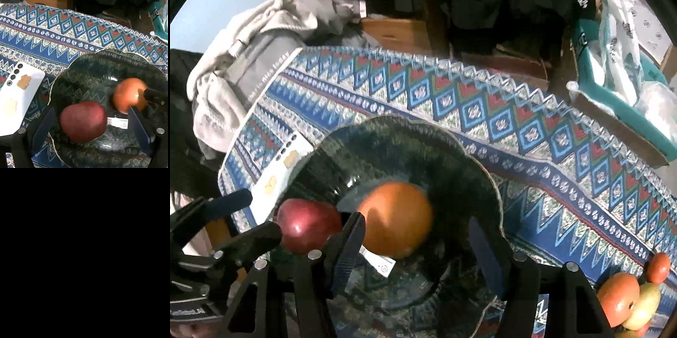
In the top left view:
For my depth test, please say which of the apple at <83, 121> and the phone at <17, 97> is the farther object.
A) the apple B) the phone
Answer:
B) the phone
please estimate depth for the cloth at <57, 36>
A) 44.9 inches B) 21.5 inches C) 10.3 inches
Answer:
C) 10.3 inches
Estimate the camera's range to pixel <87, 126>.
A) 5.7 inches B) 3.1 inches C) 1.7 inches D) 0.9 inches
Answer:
A) 5.7 inches
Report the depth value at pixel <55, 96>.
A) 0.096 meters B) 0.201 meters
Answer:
B) 0.201 meters
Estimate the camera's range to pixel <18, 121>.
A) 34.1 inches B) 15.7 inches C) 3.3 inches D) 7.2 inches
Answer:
D) 7.2 inches
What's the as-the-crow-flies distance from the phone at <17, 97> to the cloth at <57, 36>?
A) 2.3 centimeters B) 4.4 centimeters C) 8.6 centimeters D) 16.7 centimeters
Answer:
D) 16.7 centimeters
